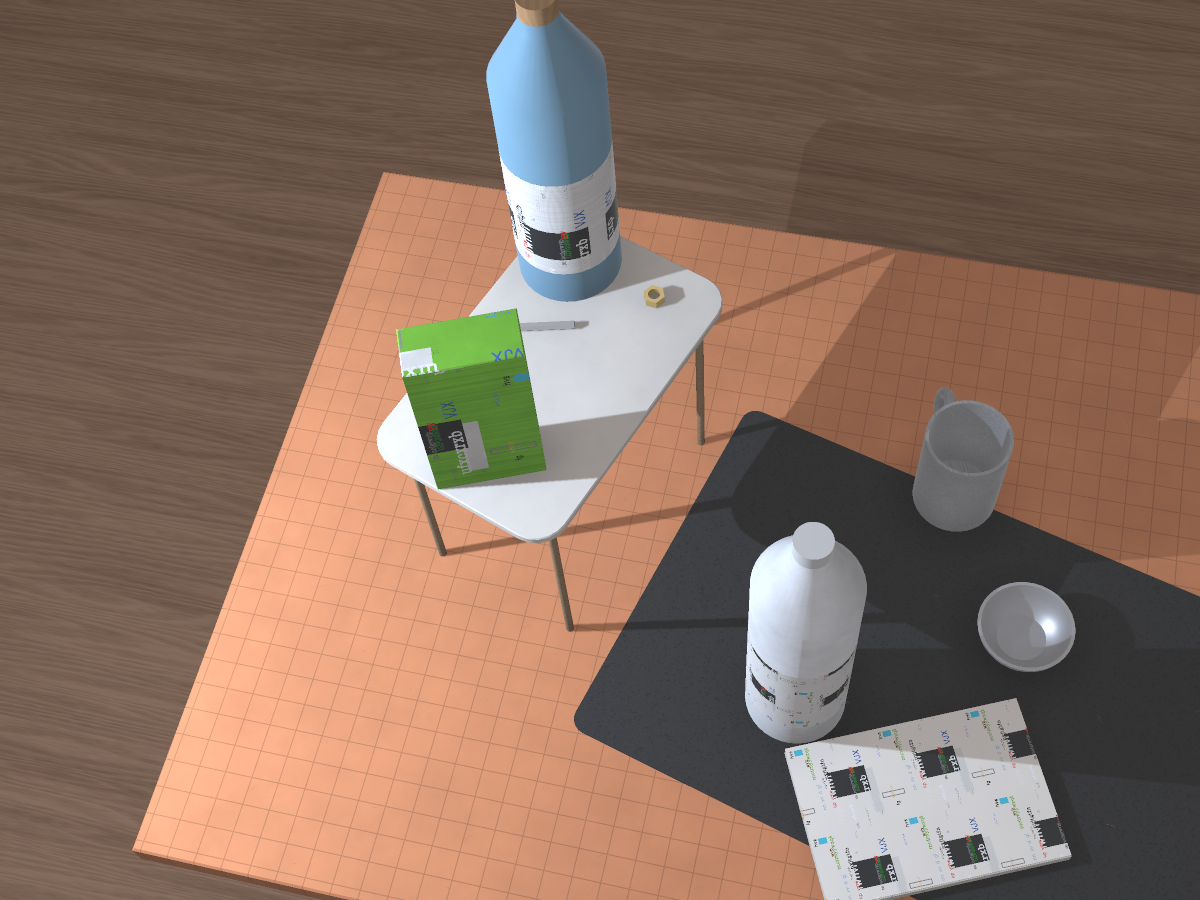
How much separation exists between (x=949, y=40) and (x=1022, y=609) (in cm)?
166.6

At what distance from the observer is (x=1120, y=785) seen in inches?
54.60

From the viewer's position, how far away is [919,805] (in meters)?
1.38

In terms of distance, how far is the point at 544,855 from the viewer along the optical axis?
138.9cm

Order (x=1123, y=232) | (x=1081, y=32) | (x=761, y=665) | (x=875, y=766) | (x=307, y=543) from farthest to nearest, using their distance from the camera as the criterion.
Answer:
(x=1081, y=32), (x=1123, y=232), (x=307, y=543), (x=875, y=766), (x=761, y=665)

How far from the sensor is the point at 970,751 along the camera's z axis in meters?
1.40

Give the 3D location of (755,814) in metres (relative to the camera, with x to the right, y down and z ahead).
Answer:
(0.132, 0.309, 1.394)

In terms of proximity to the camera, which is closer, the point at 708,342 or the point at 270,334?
the point at 708,342

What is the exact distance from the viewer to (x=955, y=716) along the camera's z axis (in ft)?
4.64

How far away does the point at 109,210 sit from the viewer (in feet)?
9.19

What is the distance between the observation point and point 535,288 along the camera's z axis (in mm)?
1384

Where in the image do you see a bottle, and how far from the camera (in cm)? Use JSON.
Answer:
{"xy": [556, 153], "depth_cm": 121.3}

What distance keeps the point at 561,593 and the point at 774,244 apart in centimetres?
47.7

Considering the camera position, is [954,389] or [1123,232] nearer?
[954,389]

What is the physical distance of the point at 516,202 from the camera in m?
1.29

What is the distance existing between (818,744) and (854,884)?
0.12 meters

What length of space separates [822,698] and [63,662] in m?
1.44

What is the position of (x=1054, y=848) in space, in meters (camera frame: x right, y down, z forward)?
(0.375, 0.328, 1.354)
